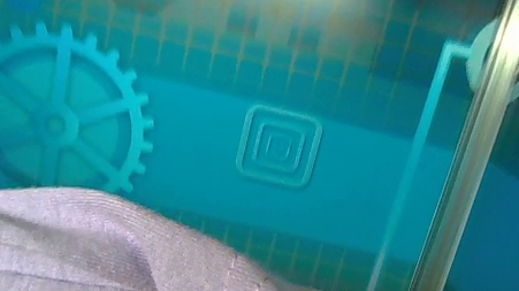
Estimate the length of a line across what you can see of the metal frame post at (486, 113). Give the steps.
Real span ≈ 4.7 cm
Edges: (470, 108), (503, 120)
Span in pixels = √((503 − 470)² + (120 − 108)²) = 35 px
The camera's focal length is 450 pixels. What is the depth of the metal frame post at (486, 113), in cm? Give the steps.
Distance = focal length × real span ÷ span in pixels = 450 × 4.7 ÷ 35 = 60.4 cm
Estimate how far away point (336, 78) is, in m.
0.64
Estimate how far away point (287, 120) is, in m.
0.66
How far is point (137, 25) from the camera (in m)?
0.62
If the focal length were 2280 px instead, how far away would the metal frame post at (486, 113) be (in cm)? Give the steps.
Distance = focal length × real span ÷ span in pixels = 2280 × 4.7 ÷ 35 = 306.2 cm
